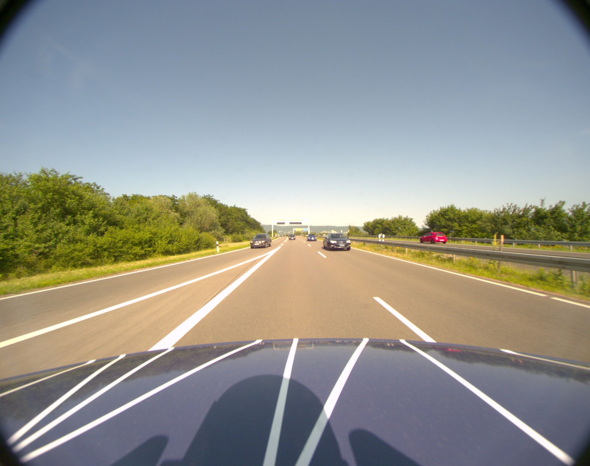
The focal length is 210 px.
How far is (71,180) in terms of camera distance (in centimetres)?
1430

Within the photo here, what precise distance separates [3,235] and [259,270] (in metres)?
13.2

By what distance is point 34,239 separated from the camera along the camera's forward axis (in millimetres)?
10975

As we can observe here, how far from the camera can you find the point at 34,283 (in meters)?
8.85

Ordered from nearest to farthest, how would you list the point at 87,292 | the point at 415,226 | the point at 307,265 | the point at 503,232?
the point at 87,292, the point at 307,265, the point at 503,232, the point at 415,226

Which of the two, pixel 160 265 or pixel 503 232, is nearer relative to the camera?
pixel 160 265

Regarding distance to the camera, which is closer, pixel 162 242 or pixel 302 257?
pixel 302 257

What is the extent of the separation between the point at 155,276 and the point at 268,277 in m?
5.50

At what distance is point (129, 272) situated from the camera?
10.5 m

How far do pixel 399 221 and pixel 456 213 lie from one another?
19.6 m

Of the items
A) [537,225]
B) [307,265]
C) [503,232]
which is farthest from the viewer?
[503,232]

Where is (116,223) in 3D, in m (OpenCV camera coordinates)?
(-15.88, -1.07, 18.32)

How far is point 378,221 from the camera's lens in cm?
6013

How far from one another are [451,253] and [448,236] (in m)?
20.2

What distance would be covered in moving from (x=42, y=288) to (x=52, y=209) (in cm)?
1054

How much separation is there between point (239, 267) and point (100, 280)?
19.5 feet

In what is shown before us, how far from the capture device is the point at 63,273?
458 inches

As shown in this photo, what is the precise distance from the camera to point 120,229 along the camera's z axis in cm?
1699

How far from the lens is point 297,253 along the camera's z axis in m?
17.2

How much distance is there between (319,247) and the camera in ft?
72.9

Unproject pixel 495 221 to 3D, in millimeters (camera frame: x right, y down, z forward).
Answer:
(25169, -1747, 26102)

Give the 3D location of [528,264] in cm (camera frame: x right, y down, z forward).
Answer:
(673, 84, 599)

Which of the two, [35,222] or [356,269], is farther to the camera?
[35,222]
